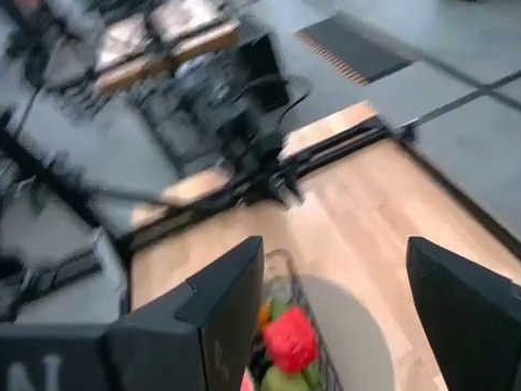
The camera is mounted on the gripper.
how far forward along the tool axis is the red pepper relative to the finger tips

About 286 mm, forward only.

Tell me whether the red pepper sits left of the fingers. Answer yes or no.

Yes

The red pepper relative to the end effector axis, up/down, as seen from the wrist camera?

The red pepper is 299 mm down.

